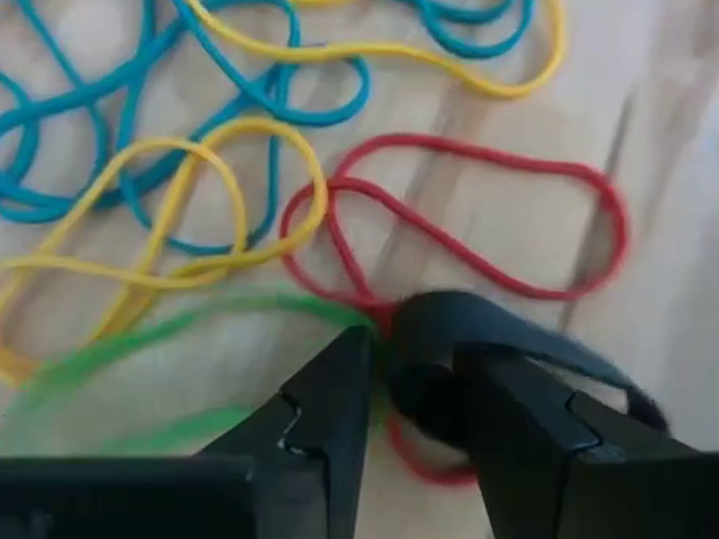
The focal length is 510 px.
What's the as-the-crow-flies distance from the spot at column 71, row 192 to the spot at column 146, row 435 in cm? Tell me briefly. Best guess: 5.3 centimetres.
What's the as-the-crow-flies distance from the spot at column 30, row 152 to the spot at column 364, row 46 in cm? Tell me briefly. Best guess: 7.6 centimetres.
What's the as-the-crow-flies distance from the spot at column 172, row 403 to the spot at column 436, row 314 in cm? Tell me briefly. Best guess: 5.7 centimetres.
What's the range from the camera to the spot at column 30, row 152 in cm? Tell me briefly. 10.9 centimetres from the camera.
At what distance from the camera does the spot at column 146, row 435 appear in cm? Tell me briefly. Close to 10.4 centimetres.
Distance of the spot at column 364, row 46 from the lens in cm? Tell me briefly. That's 11.6 centimetres.
